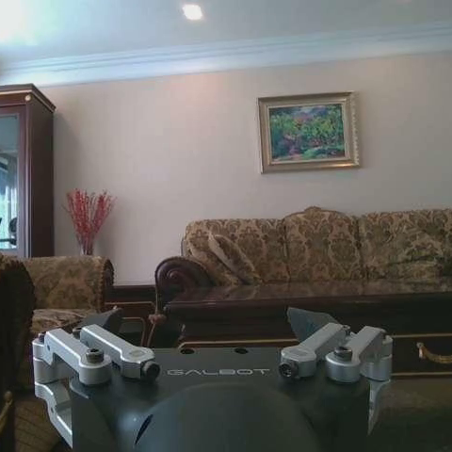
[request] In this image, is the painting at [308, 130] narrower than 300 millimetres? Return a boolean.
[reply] False
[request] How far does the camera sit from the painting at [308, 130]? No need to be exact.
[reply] 2.93 metres.
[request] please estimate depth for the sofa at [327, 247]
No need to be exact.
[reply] 2.54 metres.
